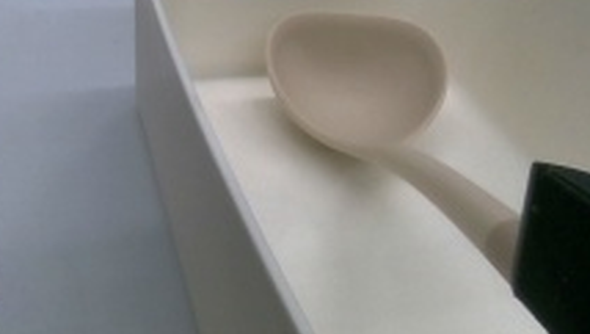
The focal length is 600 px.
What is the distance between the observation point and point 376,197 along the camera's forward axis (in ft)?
0.901

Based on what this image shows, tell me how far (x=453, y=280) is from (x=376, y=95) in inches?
3.82

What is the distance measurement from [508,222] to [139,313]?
0.398 ft

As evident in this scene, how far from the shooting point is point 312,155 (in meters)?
0.285

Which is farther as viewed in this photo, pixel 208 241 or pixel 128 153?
pixel 128 153

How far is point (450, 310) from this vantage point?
9.28 inches

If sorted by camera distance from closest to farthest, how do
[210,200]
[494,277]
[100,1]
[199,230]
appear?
[210,200]
[199,230]
[494,277]
[100,1]

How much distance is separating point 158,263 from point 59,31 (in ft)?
0.570

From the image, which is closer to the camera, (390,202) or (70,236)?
(70,236)

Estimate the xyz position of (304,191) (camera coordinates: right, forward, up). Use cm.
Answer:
(0.3, 26.6, -1.1)

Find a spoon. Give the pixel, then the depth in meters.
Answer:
[357,81], 0.302 meters

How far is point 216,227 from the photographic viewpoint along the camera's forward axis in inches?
5.40

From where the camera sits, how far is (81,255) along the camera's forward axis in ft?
0.706

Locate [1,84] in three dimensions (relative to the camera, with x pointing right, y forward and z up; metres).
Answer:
(-0.146, 0.277, 0.041)

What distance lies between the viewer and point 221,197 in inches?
4.98

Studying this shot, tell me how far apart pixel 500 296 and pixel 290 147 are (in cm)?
10.7

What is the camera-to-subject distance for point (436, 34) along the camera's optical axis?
34.5cm

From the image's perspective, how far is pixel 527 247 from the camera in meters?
0.104
